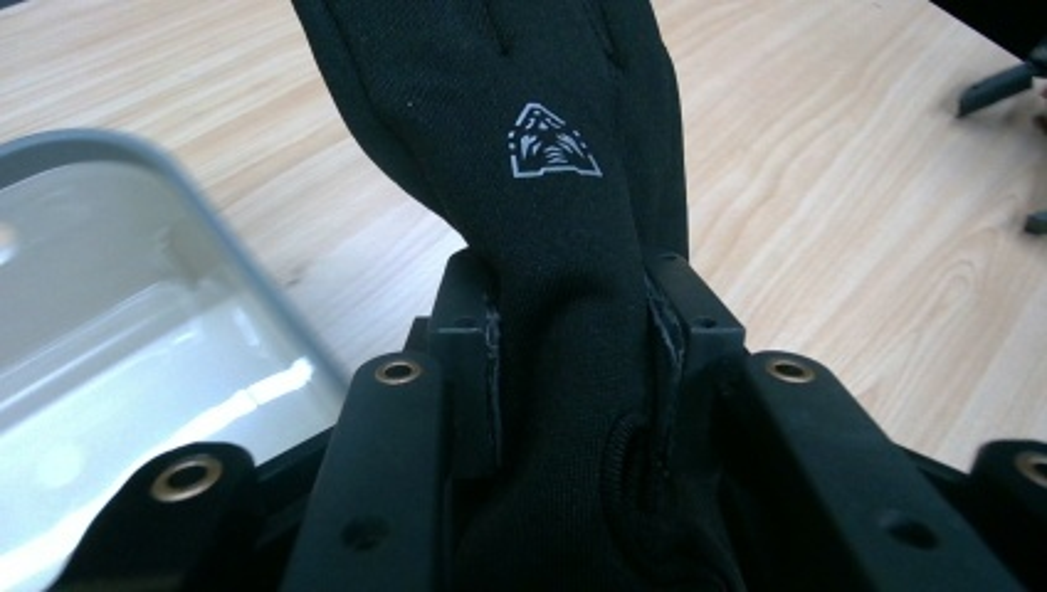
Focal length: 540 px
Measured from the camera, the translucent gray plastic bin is 230 mm away.
